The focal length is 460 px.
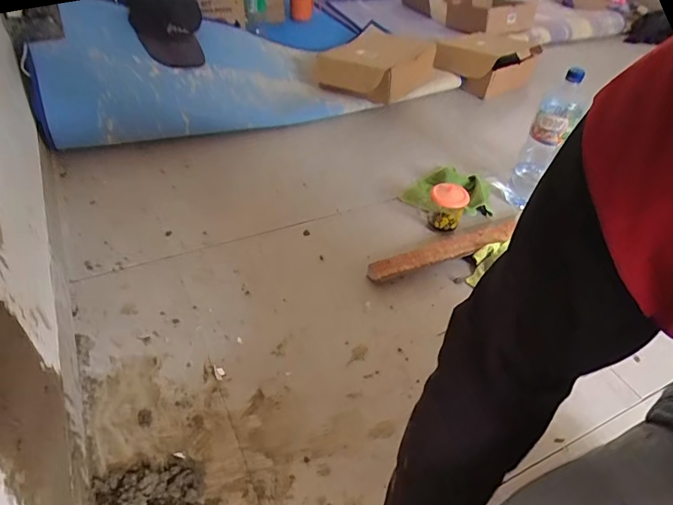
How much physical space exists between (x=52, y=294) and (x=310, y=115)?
942mm

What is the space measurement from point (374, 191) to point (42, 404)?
975 mm

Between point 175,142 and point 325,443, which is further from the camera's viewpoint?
point 175,142

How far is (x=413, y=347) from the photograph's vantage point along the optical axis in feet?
2.519

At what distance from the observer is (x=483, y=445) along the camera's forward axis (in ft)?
1.254

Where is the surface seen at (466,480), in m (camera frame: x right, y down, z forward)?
(0.110, 0.192, 0.387)

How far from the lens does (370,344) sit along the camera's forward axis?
0.776 meters

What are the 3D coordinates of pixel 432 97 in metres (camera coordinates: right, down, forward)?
(0.329, -0.531, 1.573)

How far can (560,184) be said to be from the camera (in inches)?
12.07

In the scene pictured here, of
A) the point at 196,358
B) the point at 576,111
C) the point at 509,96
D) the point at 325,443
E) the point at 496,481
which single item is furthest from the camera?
the point at 509,96

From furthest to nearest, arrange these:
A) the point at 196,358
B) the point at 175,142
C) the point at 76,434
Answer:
the point at 175,142 > the point at 196,358 > the point at 76,434

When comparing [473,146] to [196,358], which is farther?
[473,146]

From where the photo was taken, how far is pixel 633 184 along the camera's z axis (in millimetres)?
228

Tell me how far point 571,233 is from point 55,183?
41.61 inches

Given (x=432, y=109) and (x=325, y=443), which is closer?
(x=325, y=443)

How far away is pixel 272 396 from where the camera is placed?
692mm

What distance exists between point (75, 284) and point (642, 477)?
86.1cm

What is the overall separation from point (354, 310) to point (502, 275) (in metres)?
0.490

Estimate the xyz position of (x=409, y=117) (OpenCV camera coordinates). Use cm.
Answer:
(23.0, -42.5, 144.3)

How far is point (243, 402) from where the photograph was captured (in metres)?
0.682

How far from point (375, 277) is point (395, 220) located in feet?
0.680

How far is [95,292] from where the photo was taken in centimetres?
81.9

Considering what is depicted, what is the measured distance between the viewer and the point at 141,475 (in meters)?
0.578
